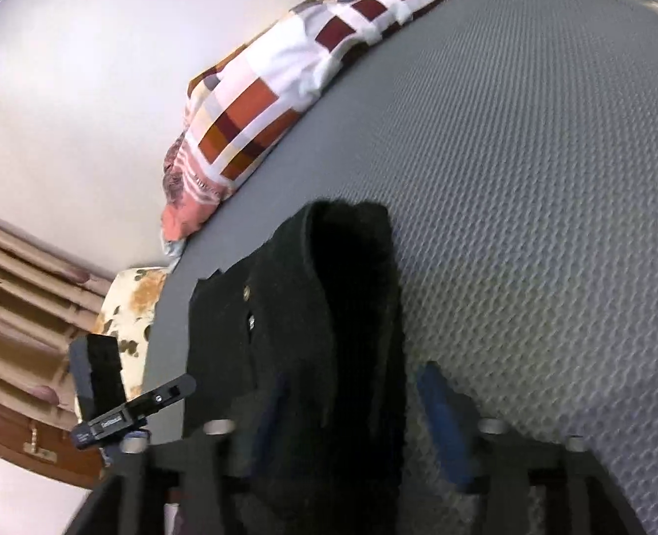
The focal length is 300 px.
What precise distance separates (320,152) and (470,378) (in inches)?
11.22

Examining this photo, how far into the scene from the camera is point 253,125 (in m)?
0.432

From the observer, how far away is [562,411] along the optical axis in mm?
82

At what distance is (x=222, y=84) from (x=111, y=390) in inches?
18.88

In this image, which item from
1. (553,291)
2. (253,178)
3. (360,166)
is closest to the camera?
(553,291)

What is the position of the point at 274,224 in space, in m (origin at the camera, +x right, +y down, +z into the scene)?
(-0.063, -0.050, 0.347)

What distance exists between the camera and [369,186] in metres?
0.232

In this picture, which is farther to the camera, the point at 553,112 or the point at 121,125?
the point at 121,125

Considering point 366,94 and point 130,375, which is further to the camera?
point 130,375

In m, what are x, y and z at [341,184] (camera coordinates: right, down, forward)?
(0.011, -0.074, 0.265)

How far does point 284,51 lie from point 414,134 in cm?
31.0

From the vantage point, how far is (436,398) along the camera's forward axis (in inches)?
3.51

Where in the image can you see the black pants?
(325, 349)

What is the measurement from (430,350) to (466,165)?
0.113 meters

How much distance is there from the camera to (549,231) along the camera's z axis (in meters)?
0.114

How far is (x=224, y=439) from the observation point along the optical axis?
0.244 ft

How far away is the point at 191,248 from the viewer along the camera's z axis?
2.251 ft

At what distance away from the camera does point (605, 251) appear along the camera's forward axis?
0.291ft
